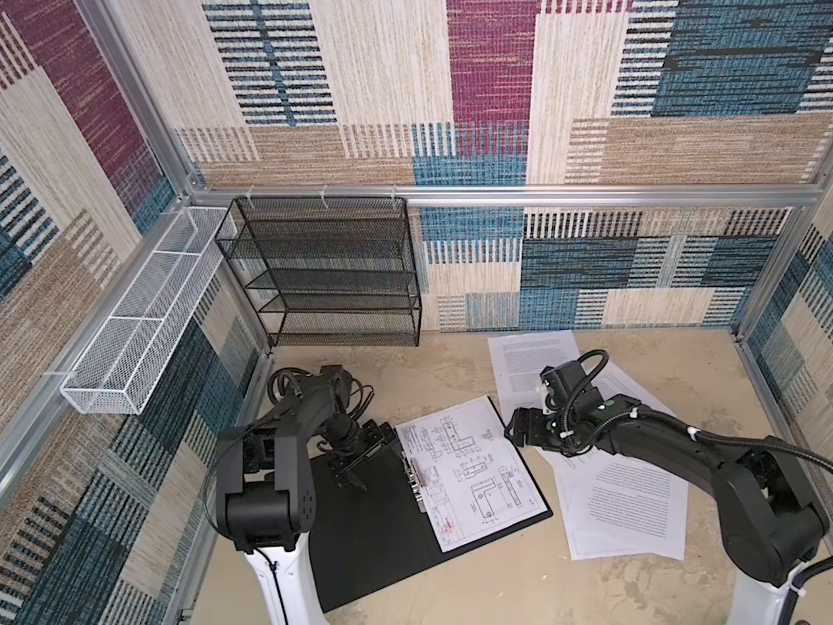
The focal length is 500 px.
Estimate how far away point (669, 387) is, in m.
1.129
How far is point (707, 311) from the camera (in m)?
1.238
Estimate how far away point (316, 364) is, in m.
1.188
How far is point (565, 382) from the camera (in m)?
0.752
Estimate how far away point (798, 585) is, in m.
0.540
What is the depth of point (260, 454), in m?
0.592
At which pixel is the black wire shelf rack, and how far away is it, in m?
(317, 272), 1.131 m
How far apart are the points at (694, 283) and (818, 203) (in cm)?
28.1
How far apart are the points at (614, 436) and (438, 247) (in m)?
0.620
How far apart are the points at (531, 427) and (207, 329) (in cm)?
70.5
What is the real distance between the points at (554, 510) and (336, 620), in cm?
42.1
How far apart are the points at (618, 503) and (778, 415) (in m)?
0.475
